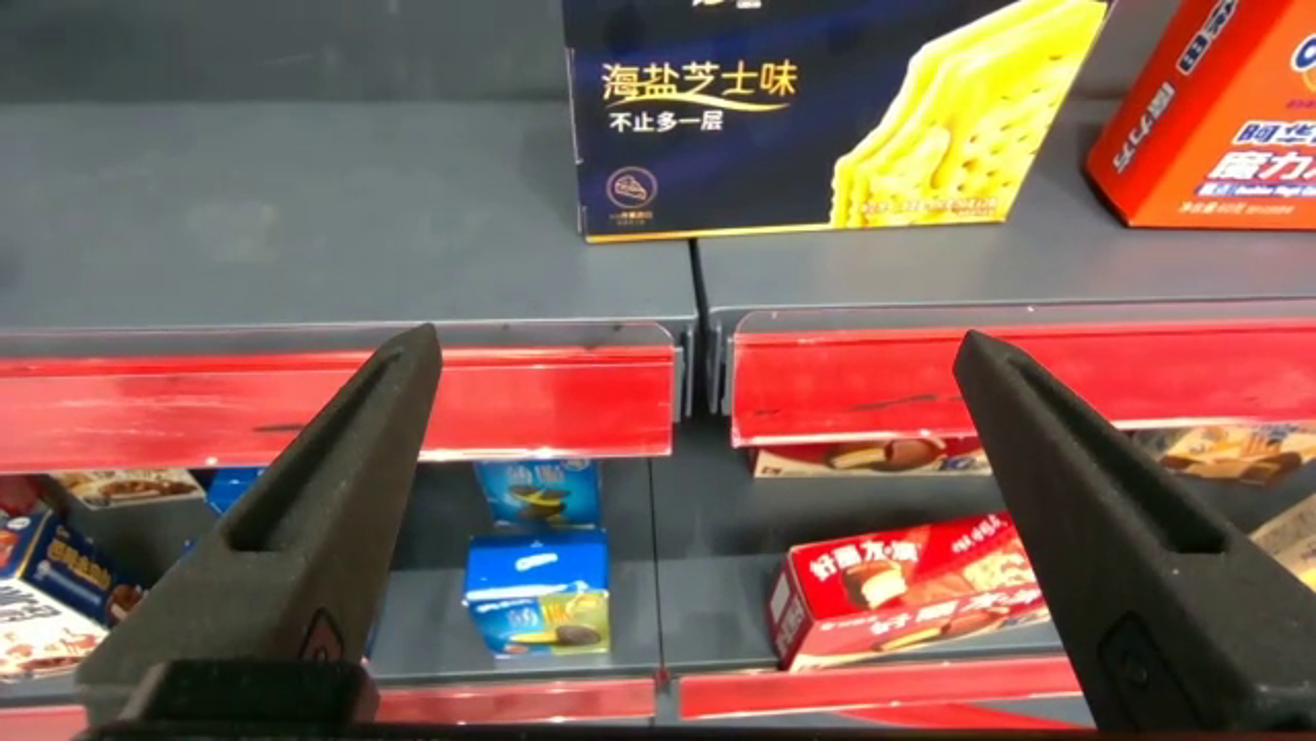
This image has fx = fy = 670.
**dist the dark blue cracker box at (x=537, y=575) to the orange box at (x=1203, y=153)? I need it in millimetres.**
408

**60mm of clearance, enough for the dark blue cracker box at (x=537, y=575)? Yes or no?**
No

